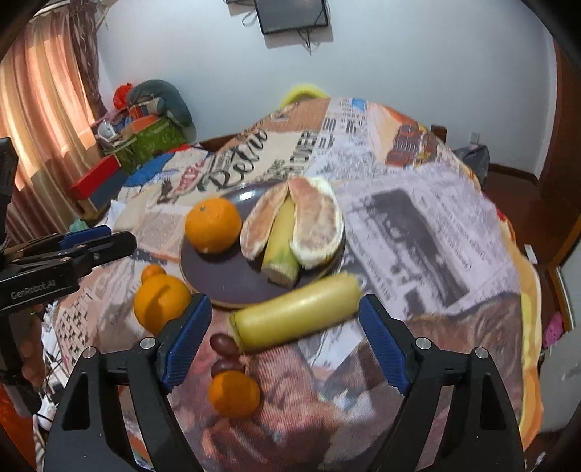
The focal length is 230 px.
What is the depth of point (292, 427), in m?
0.117
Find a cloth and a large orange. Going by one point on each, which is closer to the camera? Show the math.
Cloth: pixel (446, 268), depth ≈ 19.5 cm
Large orange: pixel (214, 222), depth ≈ 22.4 cm
Compare the depths: 19.5 < 22.4
Answer: cloth
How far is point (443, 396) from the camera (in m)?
0.114
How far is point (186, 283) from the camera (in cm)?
21.8
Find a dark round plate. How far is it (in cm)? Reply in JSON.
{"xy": [235, 282], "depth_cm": 22.5}
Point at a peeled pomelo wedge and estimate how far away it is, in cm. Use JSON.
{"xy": [317, 235], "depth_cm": 20.4}
